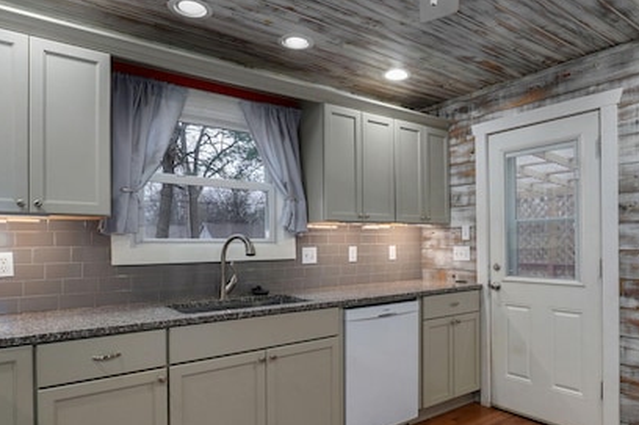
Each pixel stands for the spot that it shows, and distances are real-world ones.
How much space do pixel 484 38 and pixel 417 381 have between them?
2.20m

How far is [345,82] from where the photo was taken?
138 inches

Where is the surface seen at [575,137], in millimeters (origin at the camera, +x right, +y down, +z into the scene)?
(1674, -490, 2922)

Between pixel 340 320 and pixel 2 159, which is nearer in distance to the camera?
pixel 2 159

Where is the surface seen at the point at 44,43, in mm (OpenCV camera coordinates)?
(-1207, -745, 2284)

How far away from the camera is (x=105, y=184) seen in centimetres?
240

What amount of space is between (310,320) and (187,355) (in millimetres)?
700

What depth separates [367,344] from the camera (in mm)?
2829

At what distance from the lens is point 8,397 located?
6.12 feet

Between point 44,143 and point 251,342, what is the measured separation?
132 cm

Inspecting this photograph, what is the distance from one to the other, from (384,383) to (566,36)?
2343mm

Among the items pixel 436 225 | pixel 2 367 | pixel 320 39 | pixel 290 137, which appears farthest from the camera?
pixel 436 225

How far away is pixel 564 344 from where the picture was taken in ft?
9.53

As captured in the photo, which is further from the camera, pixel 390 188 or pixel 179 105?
pixel 390 188

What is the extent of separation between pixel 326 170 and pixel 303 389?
4.67 ft

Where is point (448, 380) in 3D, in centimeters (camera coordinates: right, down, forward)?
(94, 121, 323)

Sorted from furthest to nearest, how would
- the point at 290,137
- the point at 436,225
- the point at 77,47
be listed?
the point at 436,225 > the point at 290,137 > the point at 77,47

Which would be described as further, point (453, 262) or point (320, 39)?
point (453, 262)

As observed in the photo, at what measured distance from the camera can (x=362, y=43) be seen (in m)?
2.80

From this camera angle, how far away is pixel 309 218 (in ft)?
10.9

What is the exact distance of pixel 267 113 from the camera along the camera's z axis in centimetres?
322

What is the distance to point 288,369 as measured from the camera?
2.53 m

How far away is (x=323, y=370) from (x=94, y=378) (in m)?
1.16
